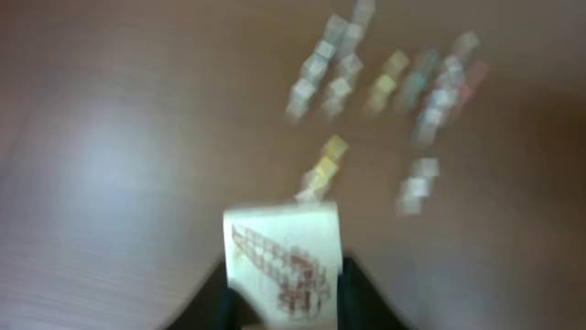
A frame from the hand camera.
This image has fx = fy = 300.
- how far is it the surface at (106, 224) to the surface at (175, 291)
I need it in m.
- 0.137 m
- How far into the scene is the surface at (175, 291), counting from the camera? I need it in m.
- 0.416 m
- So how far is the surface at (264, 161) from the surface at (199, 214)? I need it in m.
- 0.131 m
